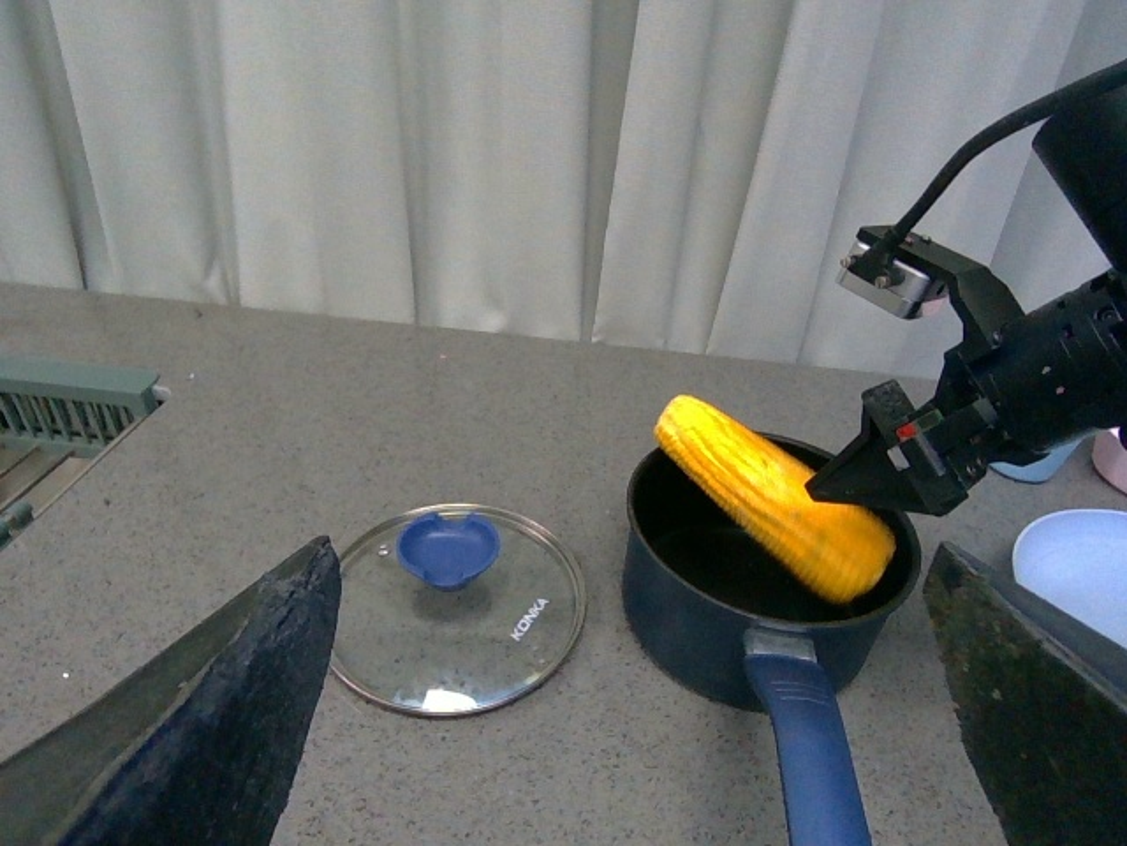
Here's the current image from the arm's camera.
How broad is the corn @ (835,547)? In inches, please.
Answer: 2.0 inches.
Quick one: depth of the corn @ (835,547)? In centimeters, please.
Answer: 38.1 centimeters.
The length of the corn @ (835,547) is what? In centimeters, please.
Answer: 15.5 centimeters.
